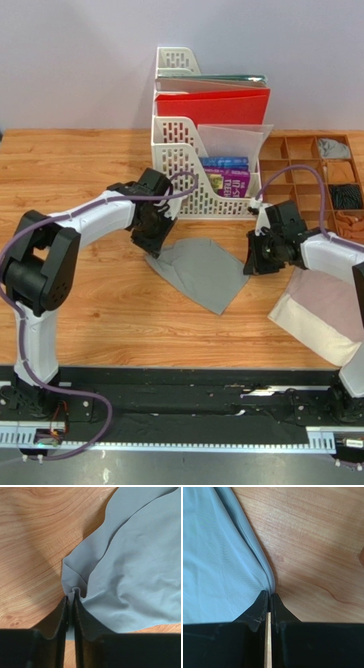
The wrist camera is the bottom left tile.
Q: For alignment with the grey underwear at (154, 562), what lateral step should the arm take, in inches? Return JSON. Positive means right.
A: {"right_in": 2.9}
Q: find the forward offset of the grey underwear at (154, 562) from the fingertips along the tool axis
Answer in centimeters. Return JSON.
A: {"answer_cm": 2.4}
